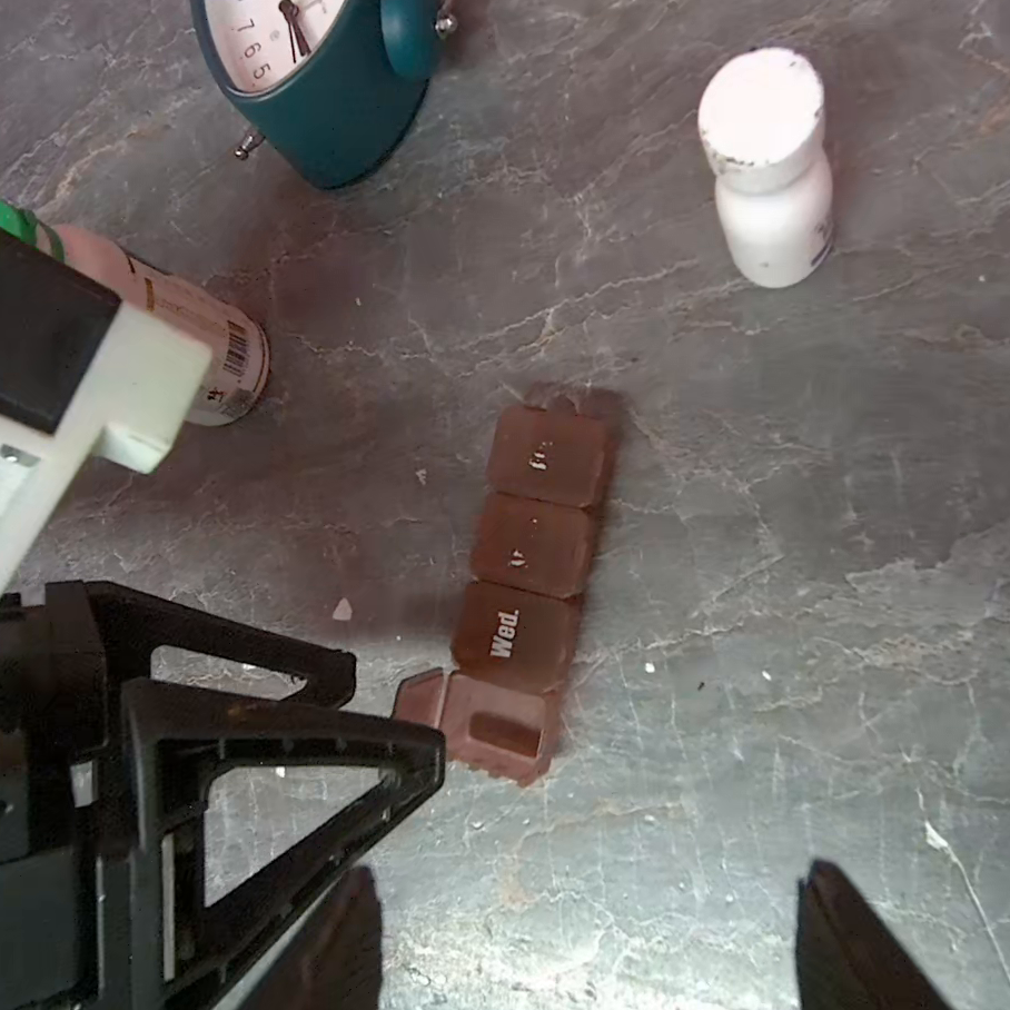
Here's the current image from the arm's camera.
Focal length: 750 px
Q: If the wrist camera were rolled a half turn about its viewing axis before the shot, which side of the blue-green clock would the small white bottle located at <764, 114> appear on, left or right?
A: left
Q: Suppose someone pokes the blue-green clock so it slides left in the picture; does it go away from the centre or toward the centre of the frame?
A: away from the centre
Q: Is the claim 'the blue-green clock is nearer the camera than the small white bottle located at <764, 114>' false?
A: yes
